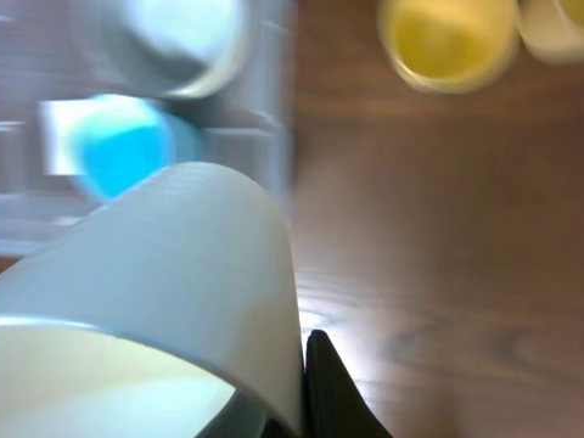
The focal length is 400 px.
How far into the scene is the surface at (437, 147), counting from the camera (centimetres)? 32.8 cm.
Of the two, the surface at (426, 124) and the surface at (276, 381), which is closest to the camera? The surface at (276, 381).
Which of these two is further from the camera: the surface at (511, 55), the surface at (394, 343)? The surface at (394, 343).
